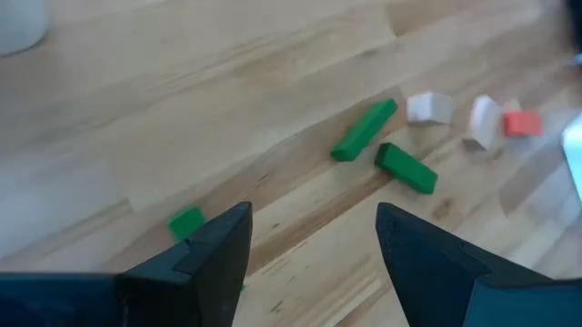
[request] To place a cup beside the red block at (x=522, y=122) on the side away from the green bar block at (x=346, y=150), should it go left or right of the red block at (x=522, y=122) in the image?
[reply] right
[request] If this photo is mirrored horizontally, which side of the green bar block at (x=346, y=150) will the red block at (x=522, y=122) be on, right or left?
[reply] left
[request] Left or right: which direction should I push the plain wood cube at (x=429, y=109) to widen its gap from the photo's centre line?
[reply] right
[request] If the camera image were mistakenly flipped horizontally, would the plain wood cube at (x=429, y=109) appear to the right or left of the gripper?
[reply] left
